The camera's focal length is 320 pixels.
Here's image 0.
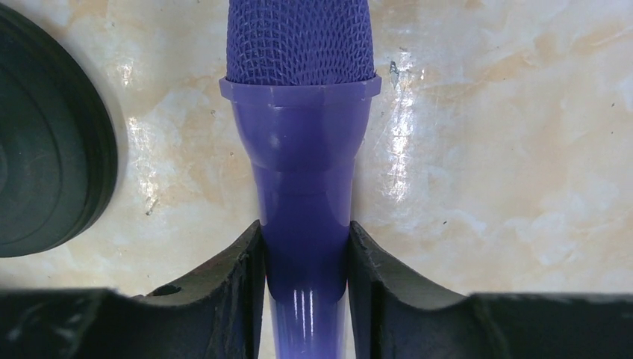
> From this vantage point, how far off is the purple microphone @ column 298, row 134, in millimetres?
96 millimeters.
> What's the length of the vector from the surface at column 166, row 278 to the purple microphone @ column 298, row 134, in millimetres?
118 millimeters.
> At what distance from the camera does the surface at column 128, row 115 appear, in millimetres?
134 millimeters.
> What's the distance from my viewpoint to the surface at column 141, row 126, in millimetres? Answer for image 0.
136 millimeters.
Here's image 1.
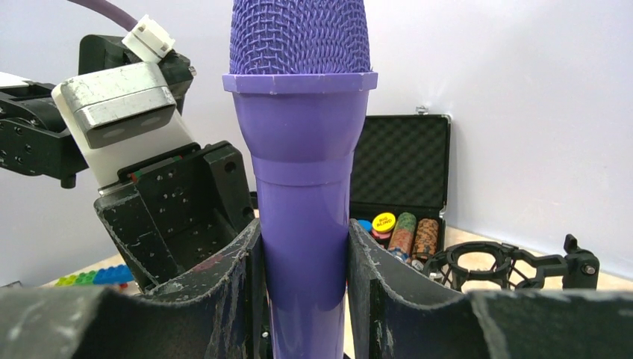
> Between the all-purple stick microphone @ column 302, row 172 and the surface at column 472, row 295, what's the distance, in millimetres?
66 millimeters.
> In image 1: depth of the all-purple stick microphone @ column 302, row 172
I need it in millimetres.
98 millimeters.
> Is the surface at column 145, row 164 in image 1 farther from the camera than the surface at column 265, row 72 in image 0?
Yes.
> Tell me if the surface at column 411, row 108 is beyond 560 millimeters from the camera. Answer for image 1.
Yes.
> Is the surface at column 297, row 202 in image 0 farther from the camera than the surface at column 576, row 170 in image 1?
No.
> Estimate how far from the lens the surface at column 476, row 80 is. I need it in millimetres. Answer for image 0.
126 millimeters.
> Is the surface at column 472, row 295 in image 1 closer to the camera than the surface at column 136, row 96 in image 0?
Yes.
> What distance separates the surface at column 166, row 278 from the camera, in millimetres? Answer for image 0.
164 millimeters.
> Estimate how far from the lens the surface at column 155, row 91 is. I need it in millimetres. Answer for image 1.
151 millimeters.
